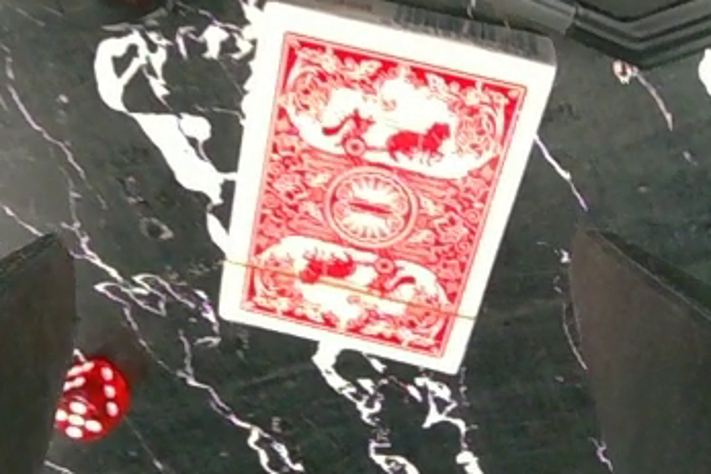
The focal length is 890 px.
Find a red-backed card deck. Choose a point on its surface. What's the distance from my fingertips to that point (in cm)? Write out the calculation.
Where the fingertips would meet: at (326, 252), depth ≈ 14.9 cm
Red-backed card deck: at (398, 89), depth ≈ 19.8 cm
Ahead = object depth − fingertip depth = 19.8 − 14.9 = 4.9 cm
Right of the fingertips ≈ 1.5 cm
Down from the fingertips ≈ -3.0 cm
Total distance = √(ahead² + right² + down²) = √(4.9² + 1.5² + (-3.0)²) = 5.9 cm
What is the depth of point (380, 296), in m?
0.23
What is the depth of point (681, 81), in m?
0.21
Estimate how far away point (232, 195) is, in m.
0.24
